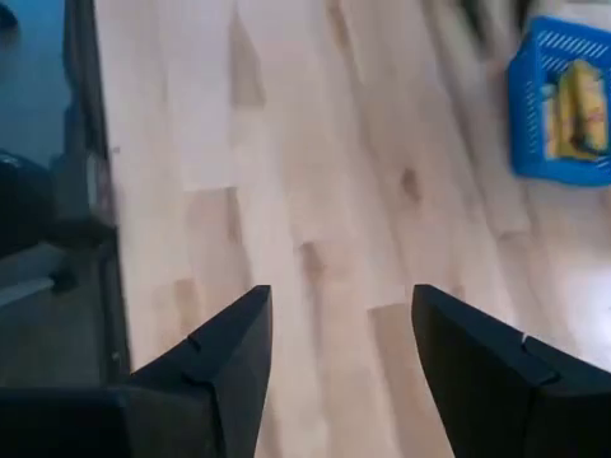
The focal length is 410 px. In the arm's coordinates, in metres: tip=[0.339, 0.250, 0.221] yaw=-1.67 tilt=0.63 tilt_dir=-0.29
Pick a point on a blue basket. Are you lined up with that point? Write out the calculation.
Blue basket: pixel (578, 103)
Going straight down, the gripper lands at: (285, 324)
Offset right in the image ~ 0.281 m
Offset up in the image ~ 0.213 m
Image right, in the arm's axes = (cos(yaw), sin(yaw)) = (cos(-1.67), sin(-1.67)) = (-0.099, -0.995)
Image up, in the arm's axes = (-sin(yaw), cos(yaw)) = (0.995, -0.099)
Move = offset right * image right + offset up * image up = 0.281 * (-0.099, -0.995) + 0.213 * (0.995, -0.099) = (0.184, -0.301) m
Target = tip + move = (0.339, 0.250) + (0.184, -0.301) = (0.523, -0.051) m
Distance to move = sqrt(0.184**2 + (-0.301)**2) = 0.353 m
Lined up (within 0.02 m)? 0.353 >= 0.02, so no
